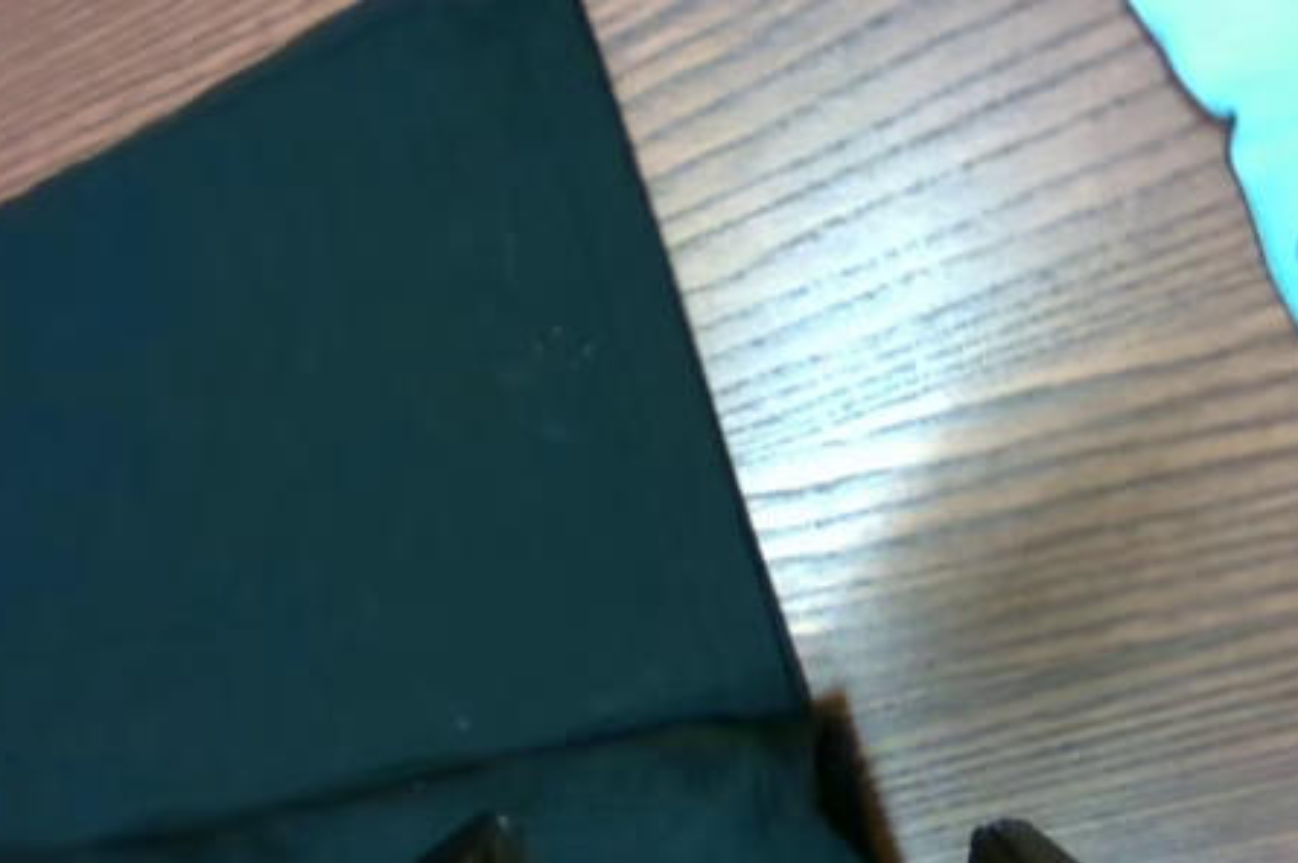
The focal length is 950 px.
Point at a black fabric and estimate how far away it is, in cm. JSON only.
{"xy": [281, 523], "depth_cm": 28.0}
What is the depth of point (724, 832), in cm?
26.1
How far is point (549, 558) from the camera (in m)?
0.263
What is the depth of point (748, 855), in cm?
26.1
